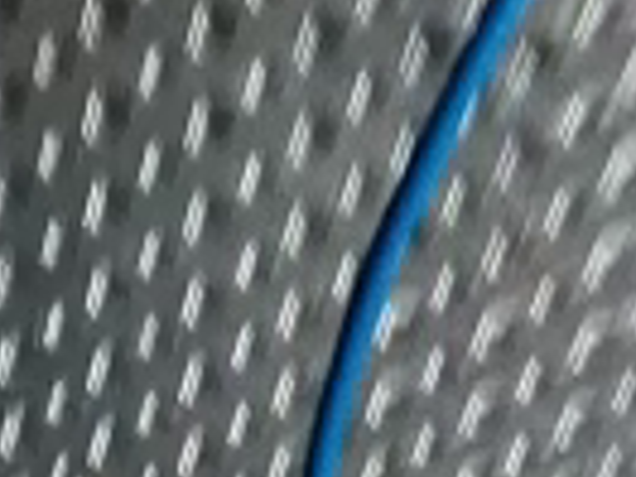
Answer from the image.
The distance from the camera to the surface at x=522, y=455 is thirty-one centimetres.
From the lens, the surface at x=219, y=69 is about twenty-eight centimetres away.
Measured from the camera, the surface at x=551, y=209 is twenty-eight centimetres away.
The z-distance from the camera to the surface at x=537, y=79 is twenty-seven centimetres.
